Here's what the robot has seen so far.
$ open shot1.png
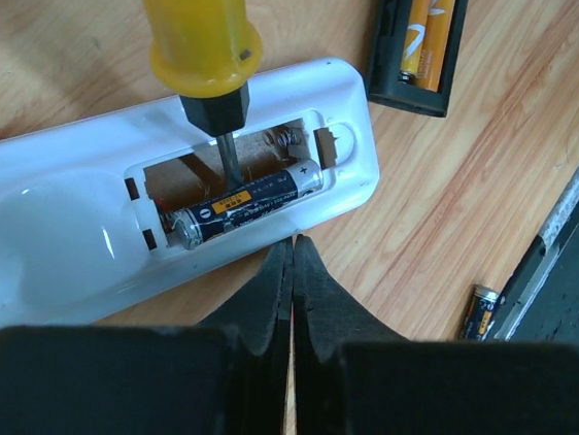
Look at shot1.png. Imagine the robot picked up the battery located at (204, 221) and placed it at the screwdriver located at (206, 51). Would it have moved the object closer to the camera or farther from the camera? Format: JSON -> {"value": "closer"}
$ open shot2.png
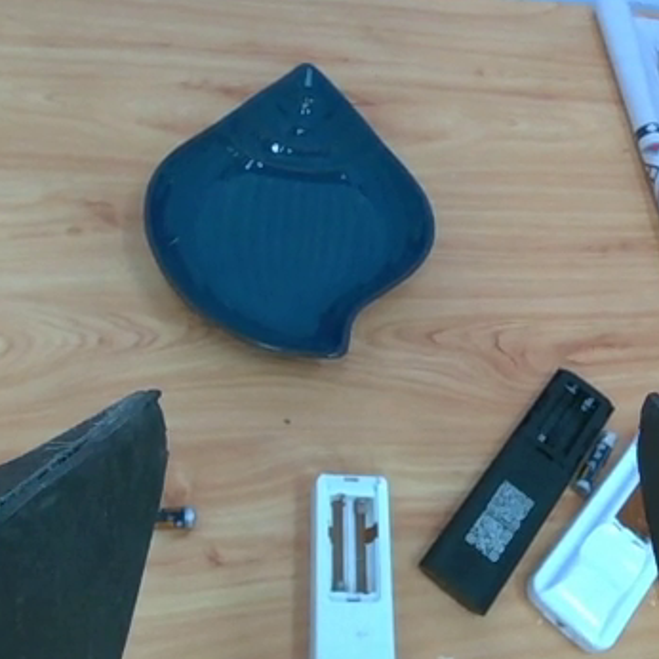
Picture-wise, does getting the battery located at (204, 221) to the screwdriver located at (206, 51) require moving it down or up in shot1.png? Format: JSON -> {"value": "up"}
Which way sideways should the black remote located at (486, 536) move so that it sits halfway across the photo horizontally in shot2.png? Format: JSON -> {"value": "left"}
